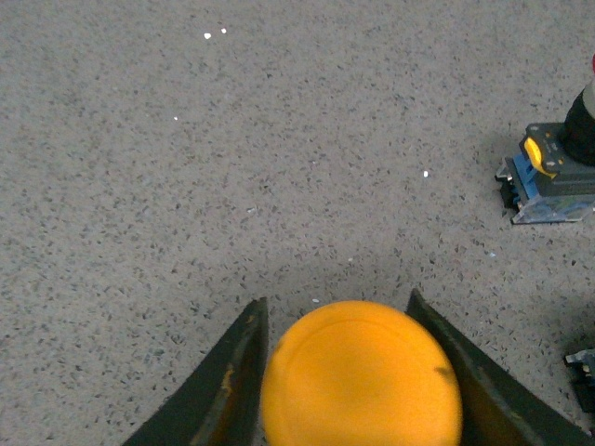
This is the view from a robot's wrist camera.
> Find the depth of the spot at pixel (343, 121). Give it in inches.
8.2in
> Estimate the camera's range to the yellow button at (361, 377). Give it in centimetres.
7.0cm
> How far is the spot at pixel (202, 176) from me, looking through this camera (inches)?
7.5in
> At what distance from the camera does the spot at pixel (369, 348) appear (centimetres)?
7.3cm
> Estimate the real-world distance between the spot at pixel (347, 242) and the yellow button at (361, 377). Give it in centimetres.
10.4cm
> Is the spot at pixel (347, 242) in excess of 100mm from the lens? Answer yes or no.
yes
